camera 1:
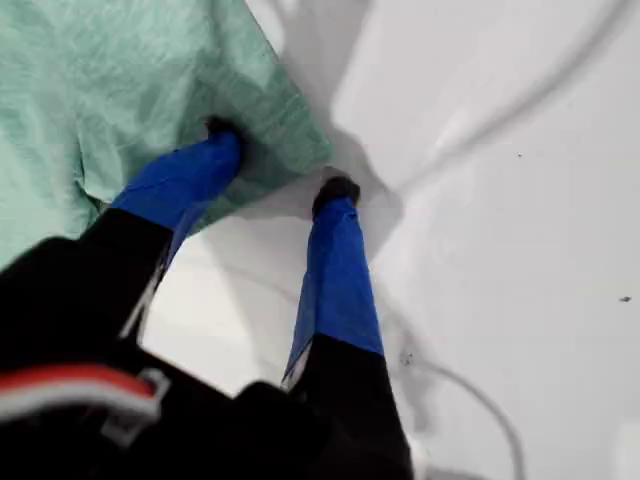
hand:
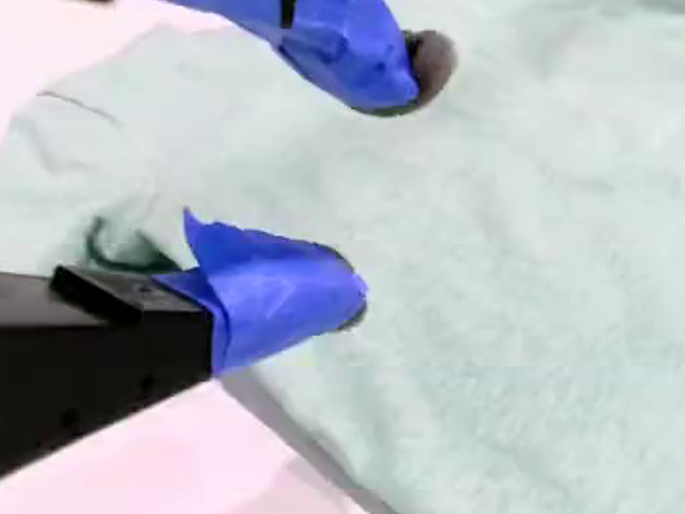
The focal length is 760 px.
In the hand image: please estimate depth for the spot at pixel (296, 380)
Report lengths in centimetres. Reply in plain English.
The spot at pixel (296, 380) sits about 23.7 cm away.
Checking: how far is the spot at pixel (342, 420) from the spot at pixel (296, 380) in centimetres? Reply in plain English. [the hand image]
The distance is about 2.1 cm.
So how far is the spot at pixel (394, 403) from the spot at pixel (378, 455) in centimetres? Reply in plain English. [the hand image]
About 1.8 cm, straight-line.
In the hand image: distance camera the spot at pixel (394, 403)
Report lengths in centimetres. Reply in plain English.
Around 22.7 cm.
